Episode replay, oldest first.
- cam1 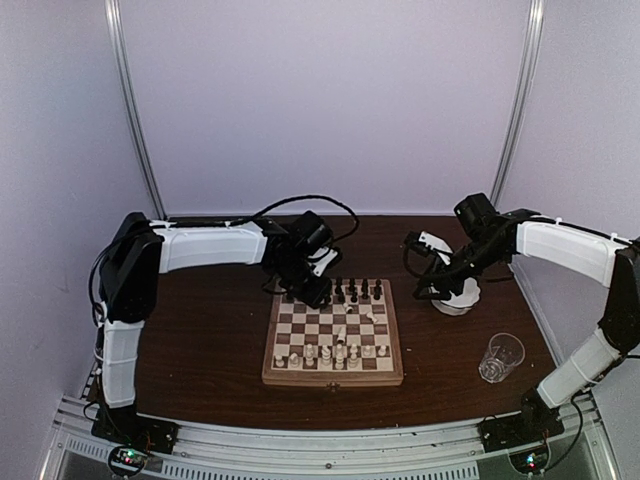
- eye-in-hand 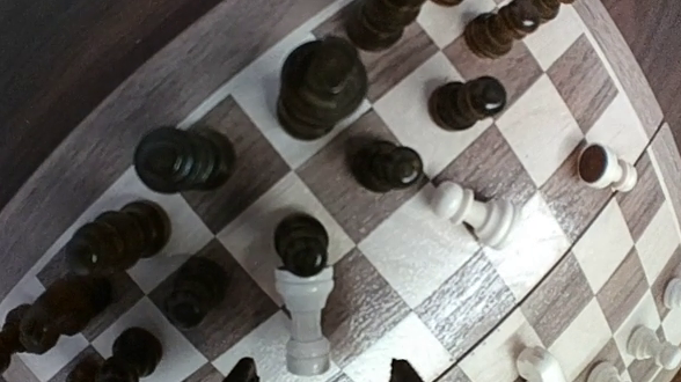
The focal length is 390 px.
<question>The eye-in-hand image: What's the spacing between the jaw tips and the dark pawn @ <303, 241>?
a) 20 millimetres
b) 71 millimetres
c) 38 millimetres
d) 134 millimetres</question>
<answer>c</answer>
